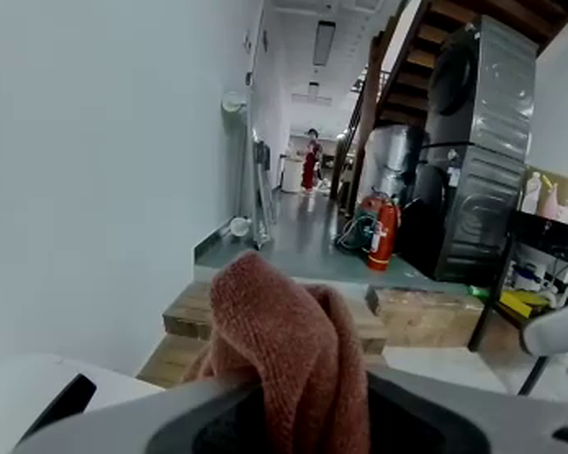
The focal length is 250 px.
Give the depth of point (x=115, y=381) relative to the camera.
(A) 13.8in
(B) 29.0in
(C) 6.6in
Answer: (A) 13.8in
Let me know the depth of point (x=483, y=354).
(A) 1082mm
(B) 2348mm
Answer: (A) 1082mm
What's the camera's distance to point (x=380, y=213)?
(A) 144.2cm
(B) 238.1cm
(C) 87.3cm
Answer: (A) 144.2cm
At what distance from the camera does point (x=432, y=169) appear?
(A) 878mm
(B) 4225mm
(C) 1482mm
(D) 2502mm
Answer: (C) 1482mm
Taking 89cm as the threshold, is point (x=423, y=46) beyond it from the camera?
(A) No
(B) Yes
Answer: (B) Yes
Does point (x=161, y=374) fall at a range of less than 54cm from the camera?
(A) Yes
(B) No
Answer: (B) No
